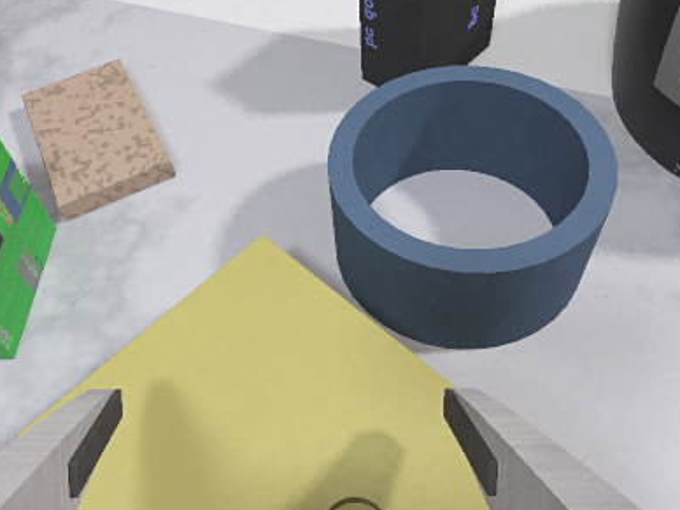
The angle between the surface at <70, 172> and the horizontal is 0°.
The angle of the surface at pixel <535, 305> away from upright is 0°.
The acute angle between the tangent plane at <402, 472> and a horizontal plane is 0°.
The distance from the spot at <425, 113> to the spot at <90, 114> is 15.6 cm.
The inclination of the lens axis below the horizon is 55°.
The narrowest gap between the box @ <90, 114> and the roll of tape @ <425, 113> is 7.8 cm.
